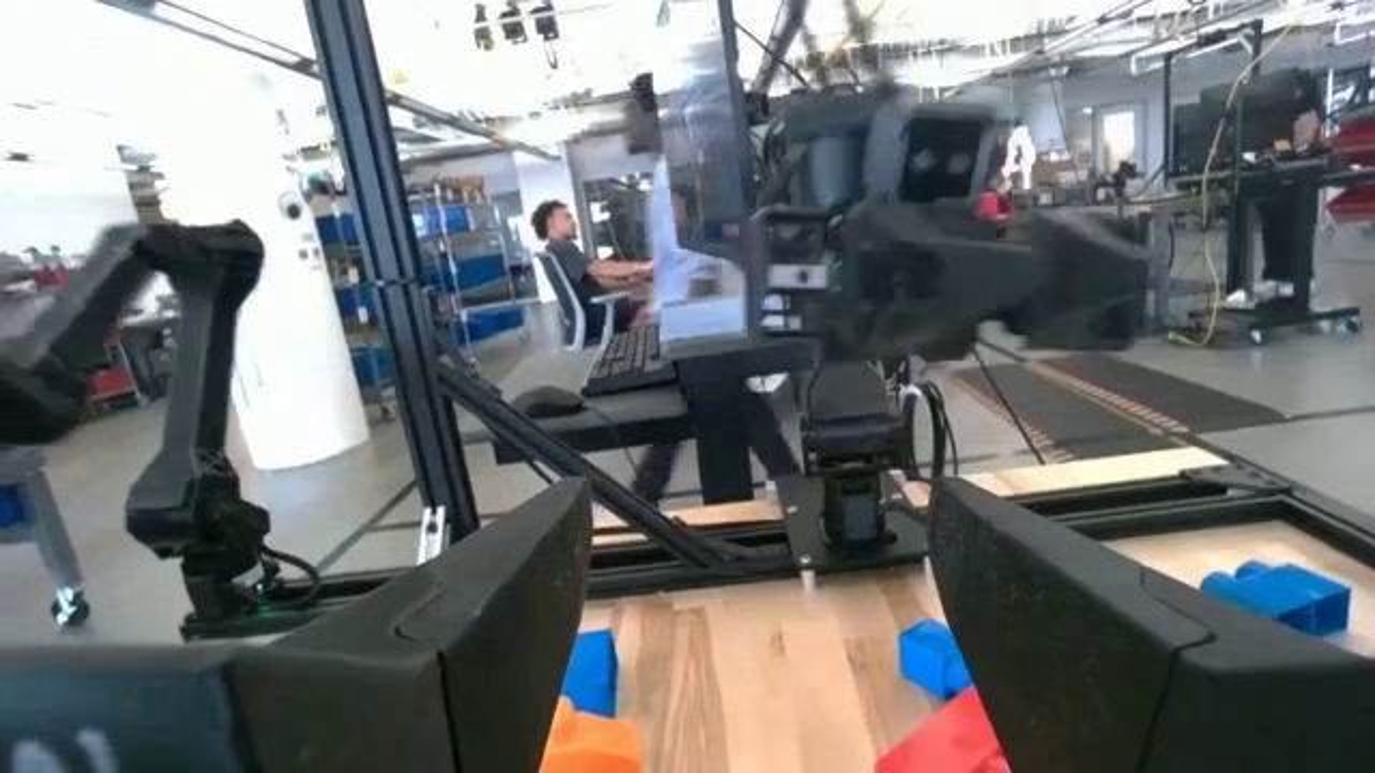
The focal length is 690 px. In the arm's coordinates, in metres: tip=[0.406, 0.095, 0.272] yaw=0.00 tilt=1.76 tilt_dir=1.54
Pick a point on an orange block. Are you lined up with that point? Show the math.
Orange block: pixel (594, 741)
Spot straight below the gripper: below the image
Offset right in the image ≈ -0.109 m
Offset up in the image ≈ 0.263 m
Image right, in the arm's axes = (cos(yaw), sin(yaw)) = (cos(0.00), sin(0.00)) = (1.000, 0.000)
Image up, in the arm's axes = (-sin(yaw), cos(yaw)) = (0.000, 1.000)
Move = offset right × image right + offset up × image up = -0.109 × (1.000, 0.000) + 0.263 × (0.000, 1.000) = (-0.109, 0.263) m
Goal = tip + move = (0.406, 0.095) + (-0.109, 0.263) = (0.297, 0.358) m
Length of the move = √((-0.109)² + 0.263²) = 0.285 m
Lined up (within 0.02 m)? 0.285 ≥ 0.02, so no
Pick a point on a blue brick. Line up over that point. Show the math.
Blue brick: pixel (589, 677)
Spot straight below the gripper: below the image
Offset right in the image ≈ -0.122 m
Offset up in the image ≈ 0.332 m
Image right, in the arm's axes = (cos(yaw), sin(yaw)) = (cos(0.00), sin(0.00)) = (1.000, 0.000)
Image up, in the arm's axes = (-sin(yaw), cos(yaw)) = (0.000, 1.000)
Move = offset right × image right + offset up × image up = -0.122 × (1.000, 0.000) + 0.332 × (0.000, 1.000) = (-0.122, 0.332) m
Goal = tip + move = (0.406, 0.095) + (-0.122, 0.332) = (0.284, 0.427) m
Length of the move = √((-0.122)² + 0.332²) = 0.354 m
Lined up to begin with (within 0.02 m)? 0.354 ≥ 0.02, so no
